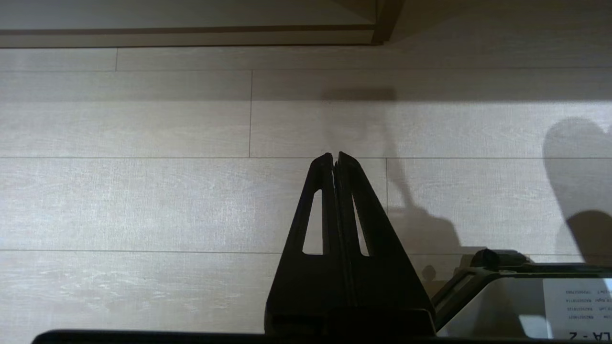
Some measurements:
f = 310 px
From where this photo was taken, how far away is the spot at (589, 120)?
63.3 centimeters
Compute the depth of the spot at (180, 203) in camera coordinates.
65.4 centimeters
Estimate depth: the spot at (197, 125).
67.1 centimeters
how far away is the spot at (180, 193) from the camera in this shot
65.6 centimeters
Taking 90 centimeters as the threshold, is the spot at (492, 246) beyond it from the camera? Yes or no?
No
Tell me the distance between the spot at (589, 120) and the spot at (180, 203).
86.0 centimeters
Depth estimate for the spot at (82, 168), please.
67.0 centimeters
